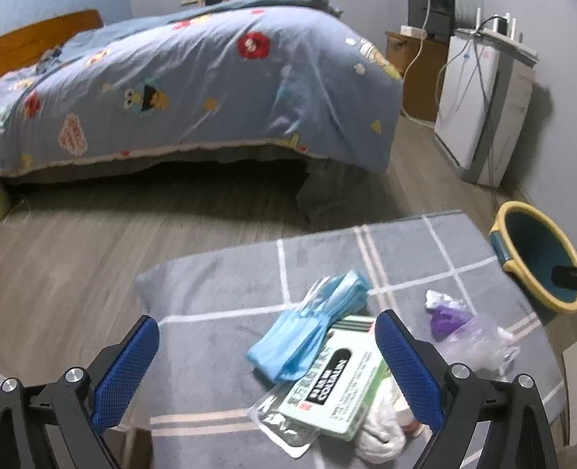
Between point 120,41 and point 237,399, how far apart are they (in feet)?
3.36

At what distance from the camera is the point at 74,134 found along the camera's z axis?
64.1 centimetres

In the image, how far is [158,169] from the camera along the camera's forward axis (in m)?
0.94

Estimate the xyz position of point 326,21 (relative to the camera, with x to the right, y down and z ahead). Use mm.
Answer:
(105, -525, 514)

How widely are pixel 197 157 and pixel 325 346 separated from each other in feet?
2.10

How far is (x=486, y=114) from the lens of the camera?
28.48 inches

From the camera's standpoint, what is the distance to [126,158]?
2.351 feet

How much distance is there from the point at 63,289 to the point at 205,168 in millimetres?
642

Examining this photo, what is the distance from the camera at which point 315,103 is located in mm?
545

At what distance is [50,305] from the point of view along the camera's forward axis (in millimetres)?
514

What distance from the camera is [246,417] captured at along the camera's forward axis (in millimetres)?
219

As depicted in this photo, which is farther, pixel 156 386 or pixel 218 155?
pixel 218 155

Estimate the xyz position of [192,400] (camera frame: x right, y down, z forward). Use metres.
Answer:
(-0.095, 0.168, 0.226)

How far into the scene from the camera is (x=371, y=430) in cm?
17.4

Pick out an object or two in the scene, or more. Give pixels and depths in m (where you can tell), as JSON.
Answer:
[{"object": "wooden cabinet", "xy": [413, 73], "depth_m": 1.199}, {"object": "green-and-white box", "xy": [334, 390], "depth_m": 0.200}, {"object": "blue patterned quilt", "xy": [189, 90], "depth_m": 0.571}, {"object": "clear plastic wrapper", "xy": [283, 427]}, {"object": "purple spray bottle", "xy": [444, 319], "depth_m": 0.265}, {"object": "clear plastic bag", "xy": [479, 341]}]

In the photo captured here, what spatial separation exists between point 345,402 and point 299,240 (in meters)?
0.24

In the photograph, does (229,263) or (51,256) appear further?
(51,256)

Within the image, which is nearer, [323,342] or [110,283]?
[323,342]
